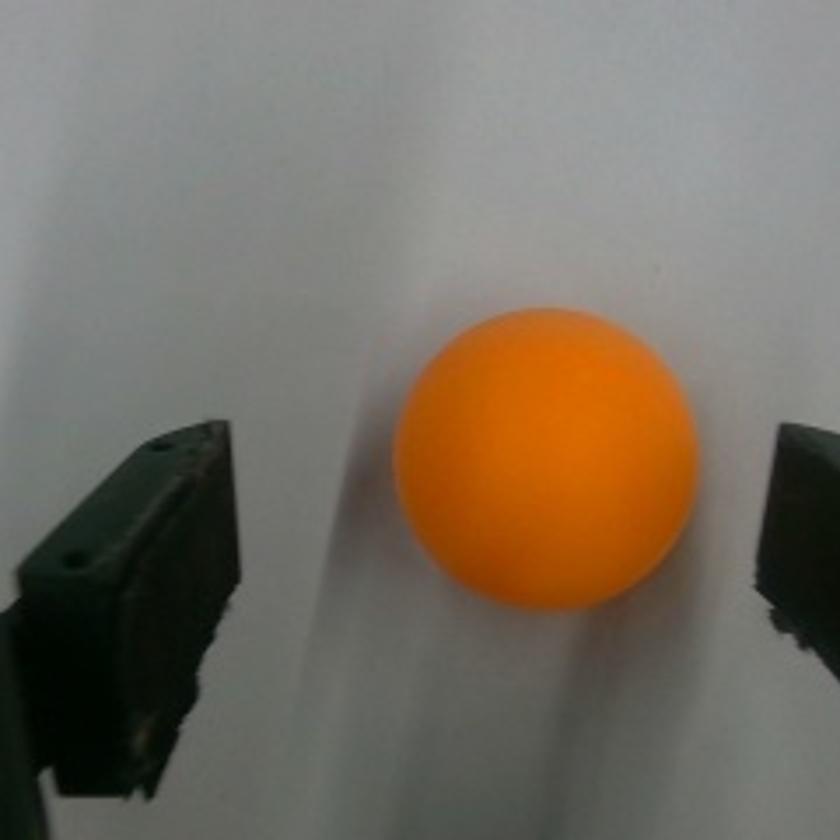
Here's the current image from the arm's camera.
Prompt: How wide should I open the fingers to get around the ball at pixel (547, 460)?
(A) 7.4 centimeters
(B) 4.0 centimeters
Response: (B) 4.0 centimeters

